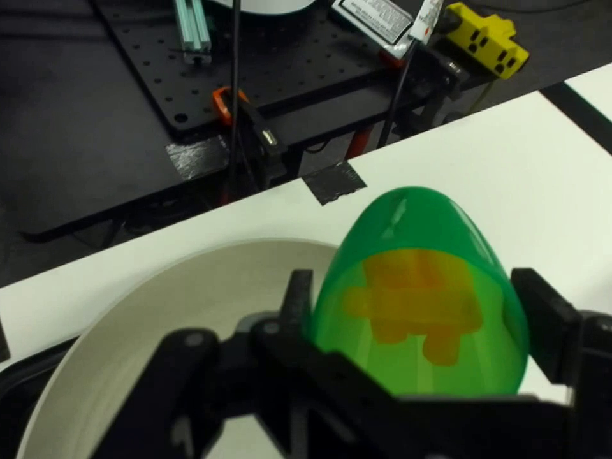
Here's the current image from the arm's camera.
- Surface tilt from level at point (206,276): 60°
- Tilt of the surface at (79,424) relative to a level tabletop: 60°
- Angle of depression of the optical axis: 56°
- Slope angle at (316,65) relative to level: 2°
